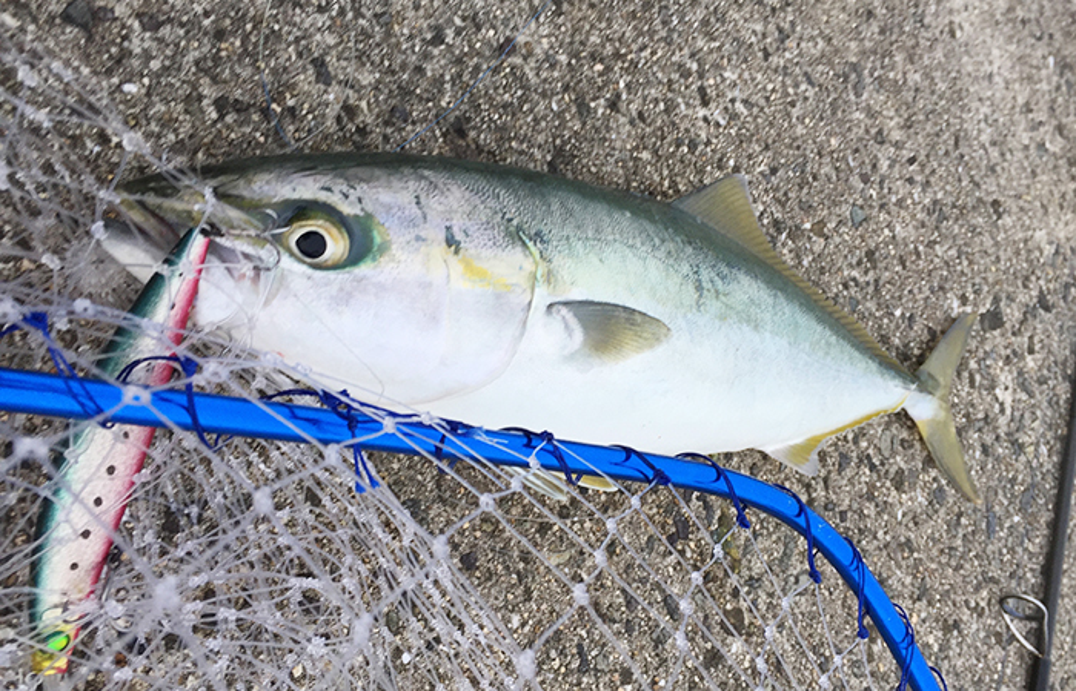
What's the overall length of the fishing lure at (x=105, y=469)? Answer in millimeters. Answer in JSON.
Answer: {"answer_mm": 168}
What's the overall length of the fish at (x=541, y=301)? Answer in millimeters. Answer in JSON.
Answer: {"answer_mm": 353}
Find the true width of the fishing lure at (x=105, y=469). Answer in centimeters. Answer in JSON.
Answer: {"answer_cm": 2.6}
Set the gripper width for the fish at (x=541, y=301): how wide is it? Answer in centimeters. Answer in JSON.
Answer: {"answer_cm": 10.3}
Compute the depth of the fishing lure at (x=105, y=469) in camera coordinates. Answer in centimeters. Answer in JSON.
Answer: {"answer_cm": 32.5}
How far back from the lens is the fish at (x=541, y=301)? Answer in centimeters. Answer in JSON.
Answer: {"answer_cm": 37.4}
